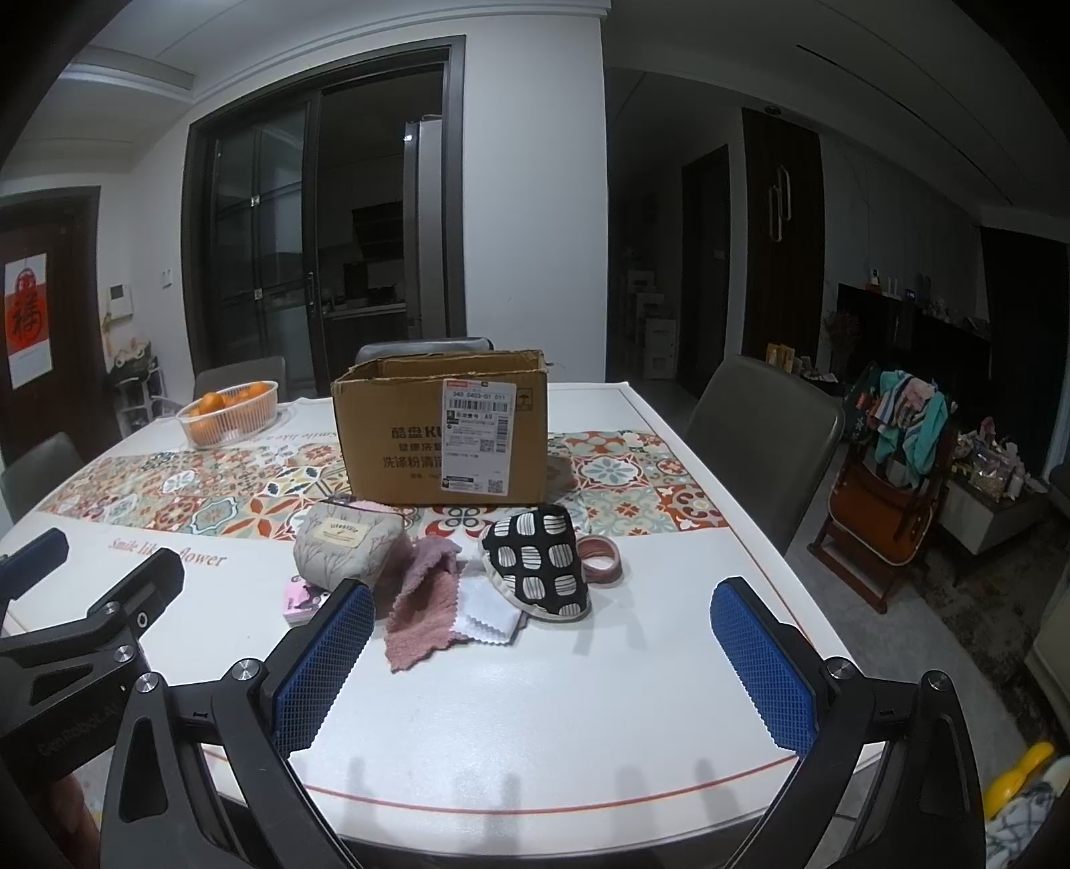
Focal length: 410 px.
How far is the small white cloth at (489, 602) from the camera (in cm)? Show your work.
Physical size: about 4.3 cm
Edges: (456, 599), (512, 605)
Size in the image = sqrt((512 - 456)^2 + (605 - 599)^2) = 56 px
Depth = focal length * physical size / size in the image = 410 * 4.3 / 56 = 31.5 cm
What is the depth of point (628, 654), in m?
0.271
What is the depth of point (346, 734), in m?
0.201
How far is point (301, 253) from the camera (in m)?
1.515
